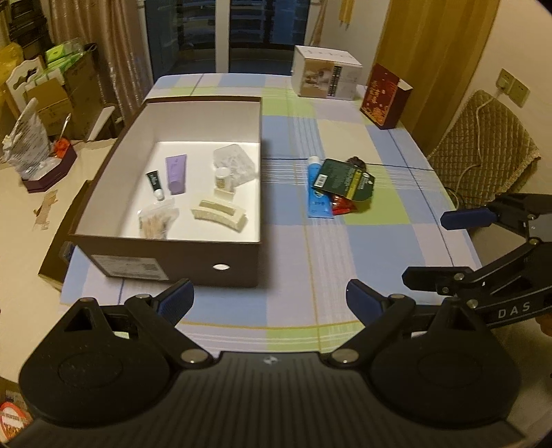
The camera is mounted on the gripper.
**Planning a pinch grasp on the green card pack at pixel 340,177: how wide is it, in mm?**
100mm

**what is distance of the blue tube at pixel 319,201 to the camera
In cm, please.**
43.2cm

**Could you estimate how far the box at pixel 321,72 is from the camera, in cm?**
58.0cm

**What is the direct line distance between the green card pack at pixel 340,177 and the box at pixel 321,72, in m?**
0.351m

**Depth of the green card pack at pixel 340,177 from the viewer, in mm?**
440mm

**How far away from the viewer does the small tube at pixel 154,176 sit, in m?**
0.409m

